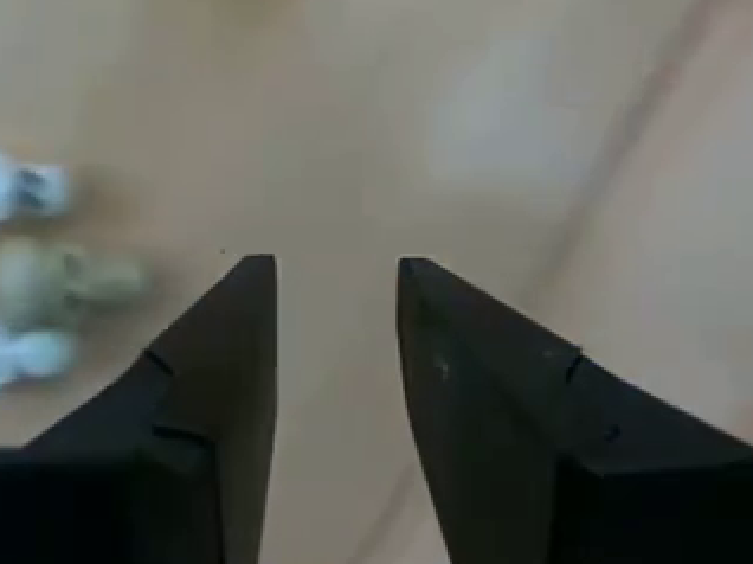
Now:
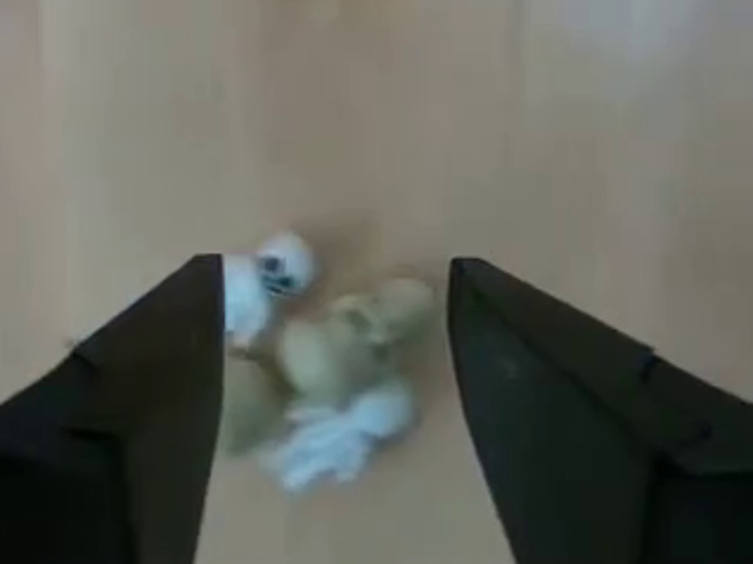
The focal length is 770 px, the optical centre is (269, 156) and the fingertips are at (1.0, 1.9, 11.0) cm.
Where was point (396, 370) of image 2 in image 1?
[77, 324]
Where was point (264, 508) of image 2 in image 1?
out of view
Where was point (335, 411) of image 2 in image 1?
[5, 331]
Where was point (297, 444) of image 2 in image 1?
out of view
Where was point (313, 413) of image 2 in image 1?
out of view
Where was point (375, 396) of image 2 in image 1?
[47, 337]
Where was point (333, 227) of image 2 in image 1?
[102, 181]
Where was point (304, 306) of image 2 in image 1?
[38, 229]
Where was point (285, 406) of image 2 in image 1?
out of view
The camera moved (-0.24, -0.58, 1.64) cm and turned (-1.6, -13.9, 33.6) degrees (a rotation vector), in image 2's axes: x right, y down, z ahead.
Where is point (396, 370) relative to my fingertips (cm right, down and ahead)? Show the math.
In image 1: (77, 324)
Lens distortion: small
Corrected for the turn = (77, 324) rotated by (1.6, 13.9, -33.6) degrees = (373, 324)
Parallax in y = 324 − 370 = -46 px
Pixels from centre = 324 − 156 = 168 px
Depth = (focal length × move down − pixels from centre × move ahead) ÷ parallax = (770 × (-0.58) − 168 × 1.64) ÷ (-46) = (-446.6 − 275.52) ÷ (-46) = -722.12 ÷ (-46) = 15.7 cm
Right of the camera = (x − centre x) × depth ÷ focal length = (396 − 269) × 15.7 ÷ 770 = 2.6 cm
Down from the camera = (y − centre y) × depth ÷ focal length = (370 − 156) × 15.7 ÷ 770 = 4.4 cm
Offset = (right, down, depth) − fingertips = (2.6, 4.4, 15.7) − (1.0, 1.9, 11.0) = (1.6, 2.5, 4.7) cm
Between the fingers? no
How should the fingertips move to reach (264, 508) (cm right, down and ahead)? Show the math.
In image 1: out of view, so can't triangulate
Depth ≈ 18.3 cm
Right of the camera = (x − centre x) × depth ÷ focal length = (264 − 269) × 18.3 ÷ 770 = -0.1 cm
Down from the camera = (y − centre y) × depth ÷ focal length = (508 − 156) × 18.3 ÷ 770 = 8.4 cm
Offset = (right, down, depth) − fingertips = (-0.1, 8.4, 18.3) − (1.0, 1.9, 11.0) = (-1.1, 6.5, 7.3) cm
Between the fingers? no
